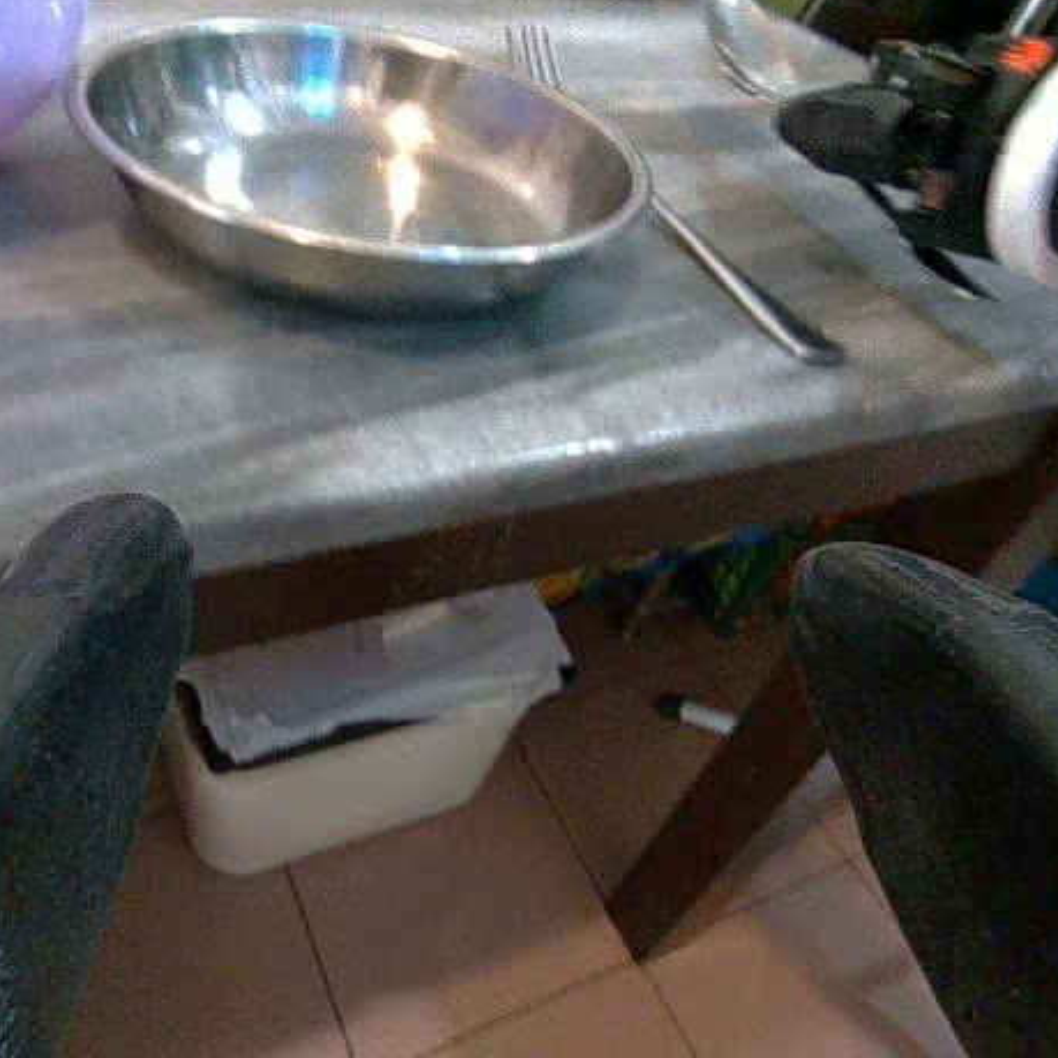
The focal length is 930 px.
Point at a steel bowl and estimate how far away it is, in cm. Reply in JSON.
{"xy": [339, 164], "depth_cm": 29.1}
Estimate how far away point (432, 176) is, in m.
0.297
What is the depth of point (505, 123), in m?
0.304
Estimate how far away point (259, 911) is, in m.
0.856
